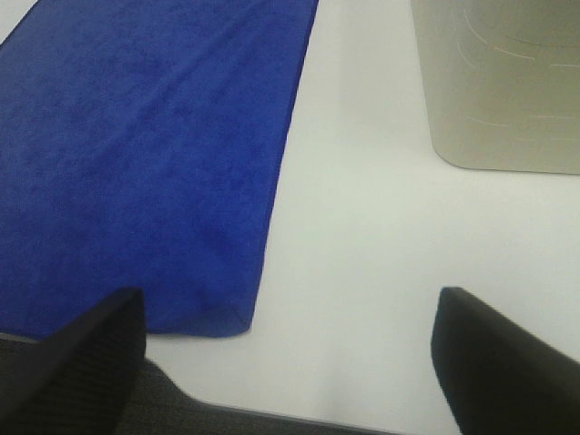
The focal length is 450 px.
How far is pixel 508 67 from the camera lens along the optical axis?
0.311 meters

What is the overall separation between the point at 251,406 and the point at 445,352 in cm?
22.2

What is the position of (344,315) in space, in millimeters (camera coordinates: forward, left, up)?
(339, -40, -72)

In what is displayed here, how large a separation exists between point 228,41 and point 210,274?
28.4cm

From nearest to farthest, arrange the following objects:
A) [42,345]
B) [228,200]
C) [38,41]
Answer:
[42,345]
[228,200]
[38,41]

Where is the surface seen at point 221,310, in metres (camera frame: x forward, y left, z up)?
(0.337, 0.050, -0.068)

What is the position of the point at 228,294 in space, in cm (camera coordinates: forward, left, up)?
(34.4, 4.6, -5.8)

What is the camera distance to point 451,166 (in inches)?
16.29

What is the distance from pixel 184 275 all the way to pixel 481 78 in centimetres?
26.5

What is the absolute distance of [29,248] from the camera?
0.365 metres

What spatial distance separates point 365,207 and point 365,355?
125mm

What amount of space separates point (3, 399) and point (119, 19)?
54.2 centimetres

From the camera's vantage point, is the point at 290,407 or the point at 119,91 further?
the point at 119,91

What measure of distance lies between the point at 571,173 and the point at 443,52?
157mm

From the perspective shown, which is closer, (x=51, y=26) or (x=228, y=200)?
(x=228, y=200)

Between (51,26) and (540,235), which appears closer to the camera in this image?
(540,235)

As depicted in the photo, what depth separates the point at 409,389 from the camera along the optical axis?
0.312 m

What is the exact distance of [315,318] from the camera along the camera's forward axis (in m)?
0.337

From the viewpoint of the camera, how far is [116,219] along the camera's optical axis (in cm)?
38.0

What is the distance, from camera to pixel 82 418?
8.7cm

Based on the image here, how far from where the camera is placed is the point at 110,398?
0.327 ft

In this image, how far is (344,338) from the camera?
1.081ft

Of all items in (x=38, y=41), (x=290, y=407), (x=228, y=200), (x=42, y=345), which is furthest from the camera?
(x=38, y=41)
